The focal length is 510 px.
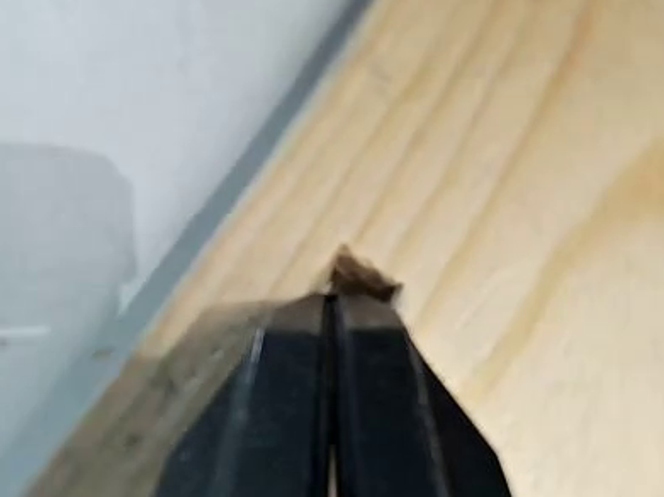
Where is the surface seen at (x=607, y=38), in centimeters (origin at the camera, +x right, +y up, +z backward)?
(7.7, 5.9, -15.3)

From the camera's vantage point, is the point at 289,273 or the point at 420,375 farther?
the point at 289,273

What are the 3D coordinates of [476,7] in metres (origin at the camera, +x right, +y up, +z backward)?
(0.037, 0.061, -0.140)

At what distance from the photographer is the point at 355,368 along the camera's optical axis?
6.8 cm

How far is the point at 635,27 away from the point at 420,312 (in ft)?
0.381

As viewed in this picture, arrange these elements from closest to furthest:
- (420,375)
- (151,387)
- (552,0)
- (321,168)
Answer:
(420,375) → (151,387) → (321,168) → (552,0)

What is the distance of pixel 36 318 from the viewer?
98 mm

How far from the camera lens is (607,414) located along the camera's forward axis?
4.57 inches

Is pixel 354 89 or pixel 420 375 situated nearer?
pixel 420 375

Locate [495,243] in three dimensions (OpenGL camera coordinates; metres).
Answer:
(0.037, 0.001, -0.119)

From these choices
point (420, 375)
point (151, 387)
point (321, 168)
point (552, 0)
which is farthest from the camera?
point (552, 0)

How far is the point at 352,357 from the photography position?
2.74 inches

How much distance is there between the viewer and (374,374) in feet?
0.221

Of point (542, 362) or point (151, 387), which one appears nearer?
point (151, 387)

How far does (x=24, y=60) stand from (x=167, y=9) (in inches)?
1.40

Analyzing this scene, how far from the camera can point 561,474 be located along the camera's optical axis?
108mm

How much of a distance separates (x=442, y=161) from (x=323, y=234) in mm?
35

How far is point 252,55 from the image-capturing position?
0.130 metres

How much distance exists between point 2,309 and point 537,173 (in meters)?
0.122

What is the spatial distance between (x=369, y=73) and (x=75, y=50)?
2.69 inches

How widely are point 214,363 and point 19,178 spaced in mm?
59

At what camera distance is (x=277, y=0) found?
137 millimetres

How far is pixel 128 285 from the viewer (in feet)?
0.343
